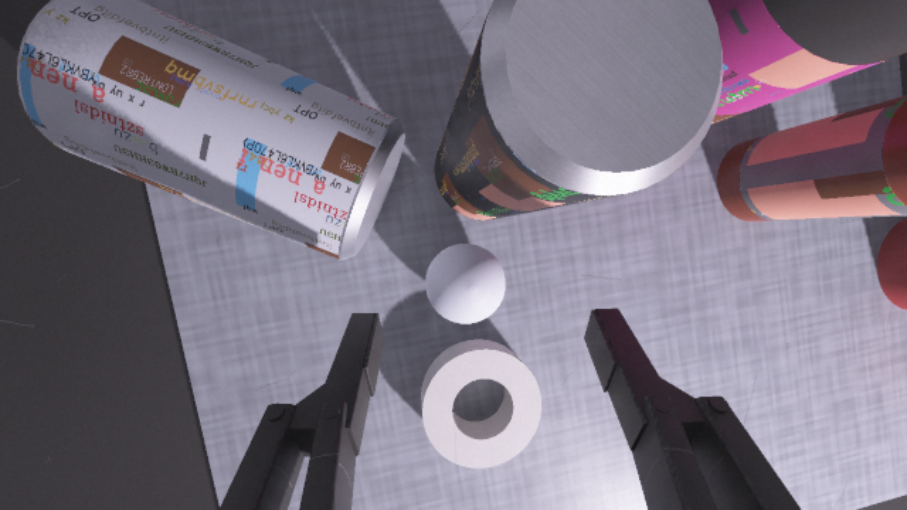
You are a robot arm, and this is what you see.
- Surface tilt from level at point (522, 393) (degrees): 0
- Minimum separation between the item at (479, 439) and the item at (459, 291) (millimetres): 15
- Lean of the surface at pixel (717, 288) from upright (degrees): 90
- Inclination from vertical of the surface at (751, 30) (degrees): 0
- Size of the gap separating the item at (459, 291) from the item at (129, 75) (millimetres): 34
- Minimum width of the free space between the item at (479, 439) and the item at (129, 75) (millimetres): 71
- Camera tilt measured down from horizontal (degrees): 82
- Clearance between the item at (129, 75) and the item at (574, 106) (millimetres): 16
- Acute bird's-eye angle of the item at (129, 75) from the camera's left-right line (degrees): 23
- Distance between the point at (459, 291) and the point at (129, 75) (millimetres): 140
